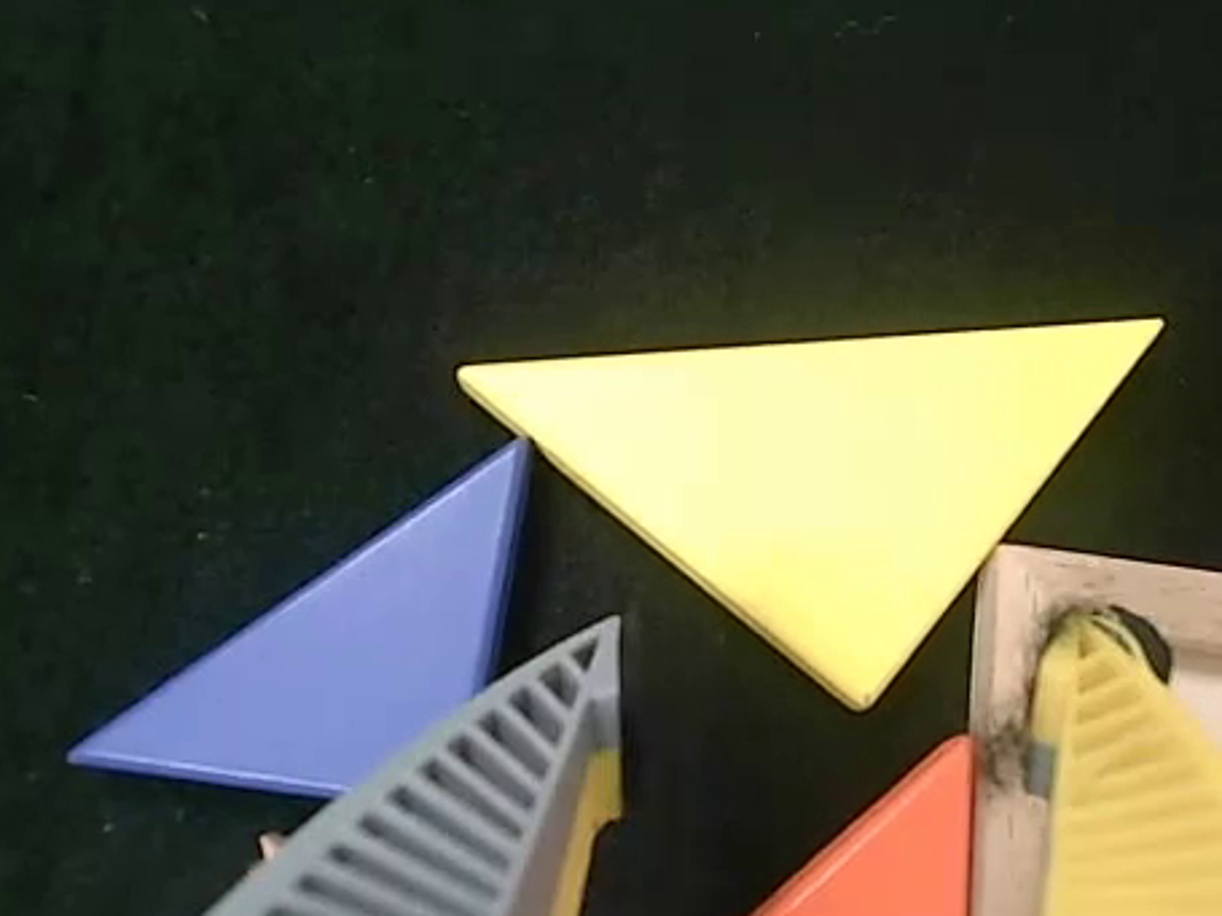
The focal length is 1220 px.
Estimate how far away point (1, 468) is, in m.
0.157
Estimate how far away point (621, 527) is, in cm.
15.9
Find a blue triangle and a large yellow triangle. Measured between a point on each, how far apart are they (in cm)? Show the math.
Blue triangle: at (347, 670), depth ≈ 14.4 cm
Large yellow triangle: at (831, 484), depth ≈ 15.7 cm
Offset in the image plane ≈ 6.2 cm
Depth offset = 15.7 − 14.4 = 1.3 cm
Straight-line distance = √(offset in the image plane² + depth offset²) = √(6.2² + 1.3²) = 6.3 cm
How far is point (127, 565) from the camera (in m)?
0.155
